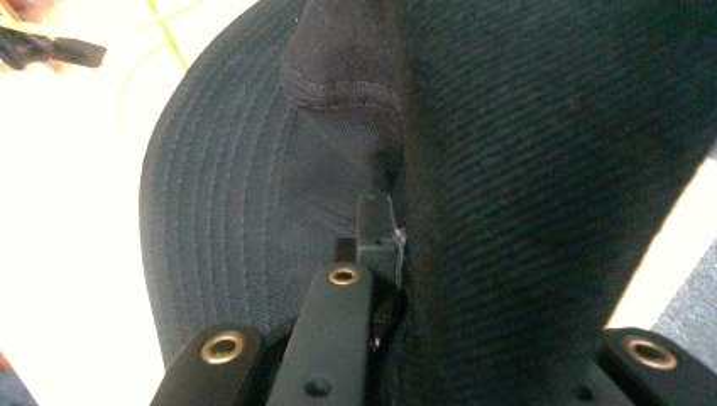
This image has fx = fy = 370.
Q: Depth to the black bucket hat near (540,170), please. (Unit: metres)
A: 0.051
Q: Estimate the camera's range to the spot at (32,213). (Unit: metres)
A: 0.315
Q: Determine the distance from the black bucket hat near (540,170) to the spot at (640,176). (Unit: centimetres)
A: 1.2
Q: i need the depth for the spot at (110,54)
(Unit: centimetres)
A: 36.3
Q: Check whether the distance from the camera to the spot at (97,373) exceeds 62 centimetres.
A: no
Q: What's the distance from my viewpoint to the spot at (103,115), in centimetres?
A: 34.4
